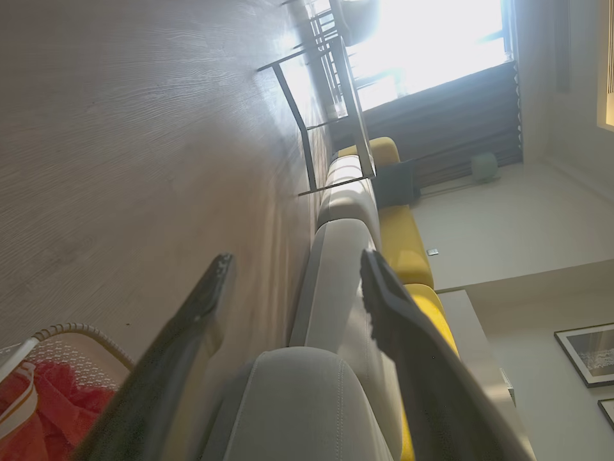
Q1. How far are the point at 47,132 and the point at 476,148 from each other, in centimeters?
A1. about 433.9 cm

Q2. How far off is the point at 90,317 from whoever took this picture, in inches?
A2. about 21.0 in

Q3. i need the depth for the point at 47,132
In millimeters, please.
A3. about 527 mm

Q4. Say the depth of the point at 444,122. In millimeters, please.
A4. about 3786 mm

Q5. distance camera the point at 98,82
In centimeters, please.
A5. about 65.5 cm

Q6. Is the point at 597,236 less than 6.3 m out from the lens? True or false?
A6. true

